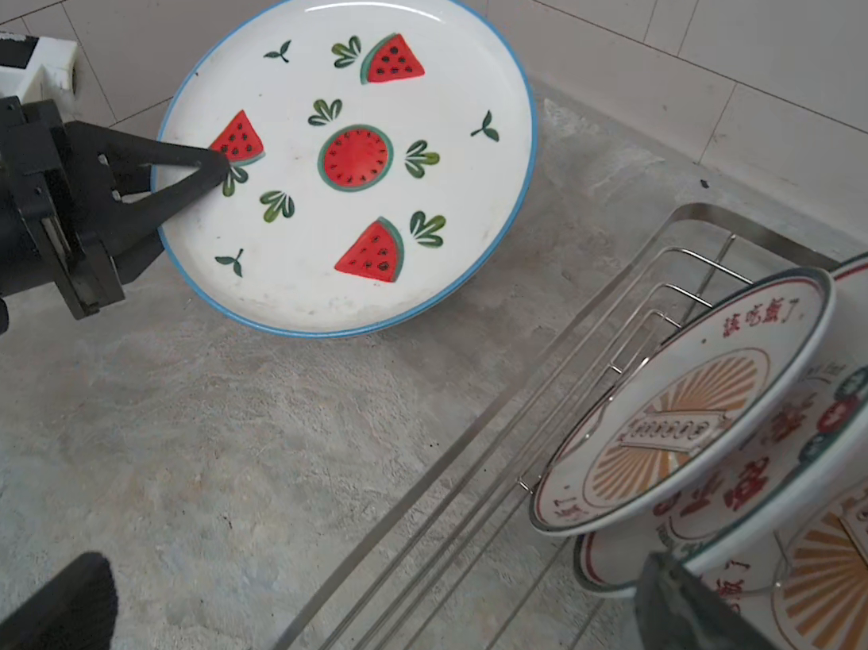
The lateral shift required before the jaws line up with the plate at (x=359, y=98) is 0.3 centimeters to the right.
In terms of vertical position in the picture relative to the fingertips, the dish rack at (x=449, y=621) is further down.
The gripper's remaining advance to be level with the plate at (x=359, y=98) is 25.6 centimeters.
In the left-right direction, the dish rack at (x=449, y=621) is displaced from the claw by 5.5 centimeters to the right.
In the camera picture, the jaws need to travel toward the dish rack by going down.
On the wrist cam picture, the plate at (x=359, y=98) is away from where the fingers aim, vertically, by 3.6 centimeters up.
